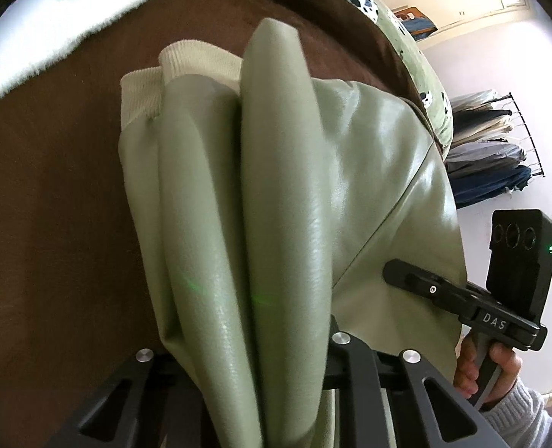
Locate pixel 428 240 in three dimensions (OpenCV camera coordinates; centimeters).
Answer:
(12.1, 1.1, 15.8)

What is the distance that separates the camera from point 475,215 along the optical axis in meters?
1.272

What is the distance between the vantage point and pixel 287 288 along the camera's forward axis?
1.69 inches

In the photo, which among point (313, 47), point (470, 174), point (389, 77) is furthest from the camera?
point (470, 174)

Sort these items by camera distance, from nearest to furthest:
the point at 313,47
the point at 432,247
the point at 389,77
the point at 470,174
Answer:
the point at 432,247 → the point at 313,47 → the point at 389,77 → the point at 470,174

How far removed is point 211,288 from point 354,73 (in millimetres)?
488

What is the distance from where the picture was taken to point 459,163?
105.0cm

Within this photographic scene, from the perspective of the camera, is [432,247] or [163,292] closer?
[163,292]

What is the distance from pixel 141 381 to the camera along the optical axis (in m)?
0.051

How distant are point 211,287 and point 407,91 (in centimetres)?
70.9

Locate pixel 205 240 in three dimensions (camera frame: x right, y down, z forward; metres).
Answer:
(-0.013, 0.003, 0.043)

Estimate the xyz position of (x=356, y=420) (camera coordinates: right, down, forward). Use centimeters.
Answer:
(2.0, 4.7, 3.9)

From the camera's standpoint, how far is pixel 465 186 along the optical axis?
1.033 m

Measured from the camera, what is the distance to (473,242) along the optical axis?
50.49 inches

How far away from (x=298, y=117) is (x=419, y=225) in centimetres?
15.5

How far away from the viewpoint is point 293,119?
4.3 centimetres

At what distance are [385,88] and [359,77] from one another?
0.151 metres

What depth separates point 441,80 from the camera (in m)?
1.138

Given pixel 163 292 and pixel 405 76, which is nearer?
pixel 163 292

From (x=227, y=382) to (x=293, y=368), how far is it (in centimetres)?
1.5

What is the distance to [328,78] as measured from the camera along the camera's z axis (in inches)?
11.75

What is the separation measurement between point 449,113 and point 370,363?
39.86 inches

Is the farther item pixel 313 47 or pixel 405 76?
pixel 405 76
